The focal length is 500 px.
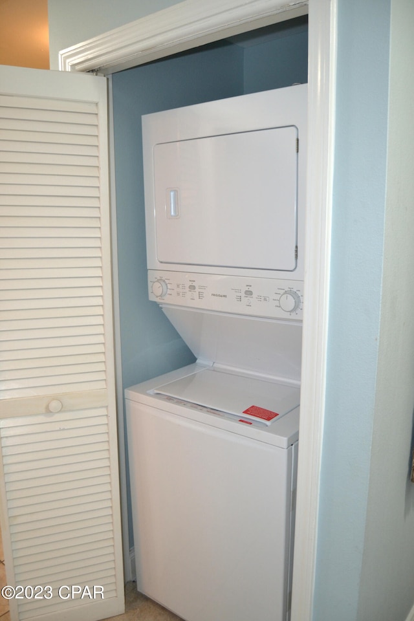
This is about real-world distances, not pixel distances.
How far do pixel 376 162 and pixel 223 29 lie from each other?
2.07 feet

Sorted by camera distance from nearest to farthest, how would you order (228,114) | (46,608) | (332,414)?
(332,414) → (228,114) → (46,608)

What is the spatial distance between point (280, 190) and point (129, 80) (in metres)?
0.91

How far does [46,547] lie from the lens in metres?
1.97

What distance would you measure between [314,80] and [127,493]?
1.82 m

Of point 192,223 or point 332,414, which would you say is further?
point 192,223

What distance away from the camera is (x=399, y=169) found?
1.28 meters

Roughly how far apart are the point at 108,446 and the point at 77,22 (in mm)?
1595

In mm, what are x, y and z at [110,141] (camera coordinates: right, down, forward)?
(-382, -669, 2006)

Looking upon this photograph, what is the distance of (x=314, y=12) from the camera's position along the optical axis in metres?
1.20

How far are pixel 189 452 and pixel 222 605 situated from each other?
22.6 inches

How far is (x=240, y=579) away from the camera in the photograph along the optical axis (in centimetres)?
176

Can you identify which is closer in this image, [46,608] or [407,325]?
[407,325]

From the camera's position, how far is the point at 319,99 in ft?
4.00

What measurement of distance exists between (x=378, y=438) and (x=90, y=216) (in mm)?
1228

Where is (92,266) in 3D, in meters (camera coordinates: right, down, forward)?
(-0.43, -0.16, 1.88)

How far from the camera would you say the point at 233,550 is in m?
1.76

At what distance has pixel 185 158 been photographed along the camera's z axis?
181 cm

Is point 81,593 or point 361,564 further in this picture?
point 81,593

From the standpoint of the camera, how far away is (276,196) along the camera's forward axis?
1572mm

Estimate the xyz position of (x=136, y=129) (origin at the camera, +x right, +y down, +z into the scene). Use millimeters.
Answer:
(-291, -750, 2094)

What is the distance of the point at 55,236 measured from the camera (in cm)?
181

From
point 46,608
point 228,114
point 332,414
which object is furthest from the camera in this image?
point 46,608
